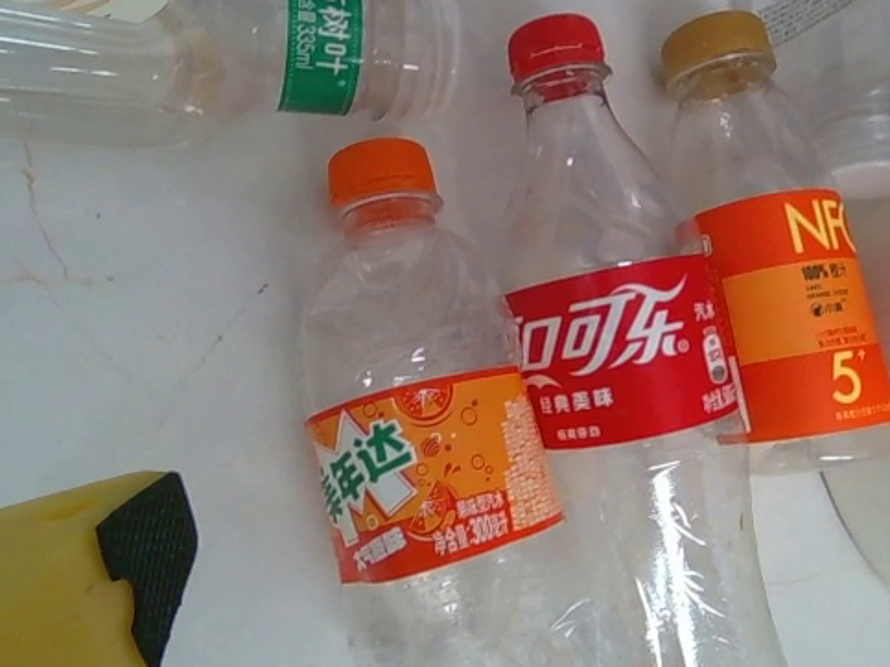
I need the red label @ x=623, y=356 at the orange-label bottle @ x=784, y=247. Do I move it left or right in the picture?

Right

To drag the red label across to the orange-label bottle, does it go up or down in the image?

Up

